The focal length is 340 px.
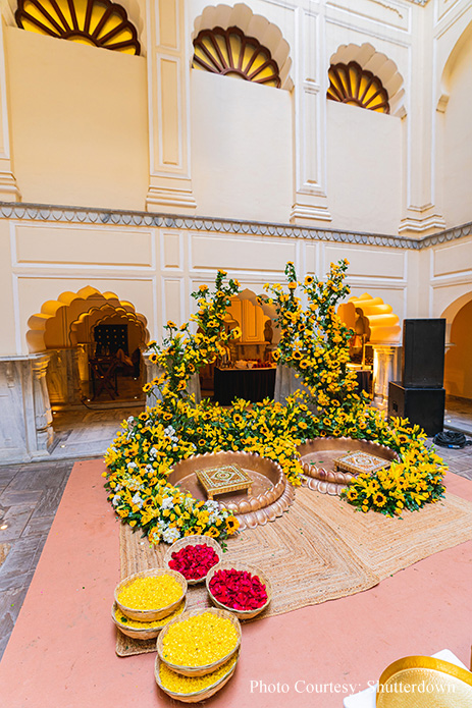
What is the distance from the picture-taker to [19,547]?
2.84m

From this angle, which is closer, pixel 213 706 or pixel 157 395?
pixel 213 706

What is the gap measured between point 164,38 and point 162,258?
3396 millimetres

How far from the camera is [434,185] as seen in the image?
21.4 feet

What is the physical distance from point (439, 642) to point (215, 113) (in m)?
6.85

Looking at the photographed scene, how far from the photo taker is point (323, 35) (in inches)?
235

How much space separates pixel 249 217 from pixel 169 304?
2.08m

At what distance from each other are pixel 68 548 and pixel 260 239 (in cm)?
490

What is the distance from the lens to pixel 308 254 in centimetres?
593

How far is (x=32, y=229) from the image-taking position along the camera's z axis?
183 inches

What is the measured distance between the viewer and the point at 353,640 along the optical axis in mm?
1877

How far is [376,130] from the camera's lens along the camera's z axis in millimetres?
6516

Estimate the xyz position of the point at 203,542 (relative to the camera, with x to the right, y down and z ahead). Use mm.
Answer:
(-254, 1470, 2617)

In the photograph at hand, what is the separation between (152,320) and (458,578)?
14.9 ft

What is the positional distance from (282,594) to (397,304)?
5904mm

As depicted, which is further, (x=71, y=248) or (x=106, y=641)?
(x=71, y=248)

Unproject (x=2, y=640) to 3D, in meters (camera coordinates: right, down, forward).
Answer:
(-1.37, 1.68, 1.97)

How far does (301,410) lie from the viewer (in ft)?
15.8

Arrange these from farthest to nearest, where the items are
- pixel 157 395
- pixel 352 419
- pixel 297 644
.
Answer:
pixel 157 395
pixel 352 419
pixel 297 644

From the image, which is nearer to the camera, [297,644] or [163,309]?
[297,644]

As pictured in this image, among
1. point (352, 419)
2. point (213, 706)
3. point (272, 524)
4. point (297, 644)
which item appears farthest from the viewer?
point (352, 419)

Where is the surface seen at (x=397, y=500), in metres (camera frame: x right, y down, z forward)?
(1.53, 1.40, 3.19)

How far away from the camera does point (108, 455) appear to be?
401 cm
